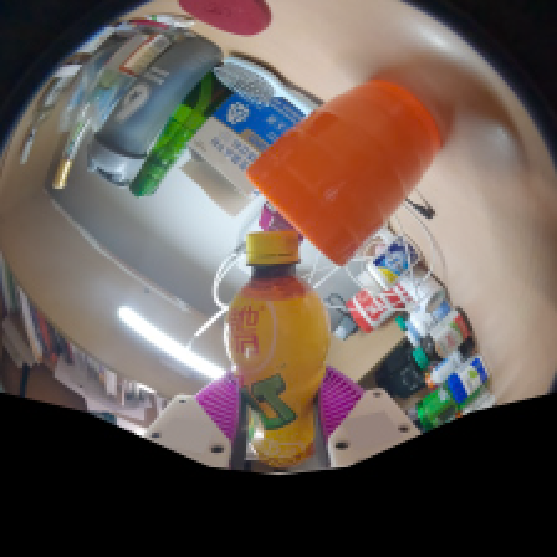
<question>How far would I have to move to get from the surface at <282, 329> to the small bottle at <274, 349> in a straight line? [cm] Answer in JSON.</question>
<answer>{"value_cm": 0.9}</answer>
<question>Which is nearer in depth, the small bottle at <274, 349> or the surface at <195, 170>? Answer in JSON.</question>
<answer>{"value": "small bottle at <274, 349>"}</answer>
<question>Give me the range from the camera to the surface at <282, 329>. [cm] Answer in JSON.</question>
<answer>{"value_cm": 9.0}</answer>
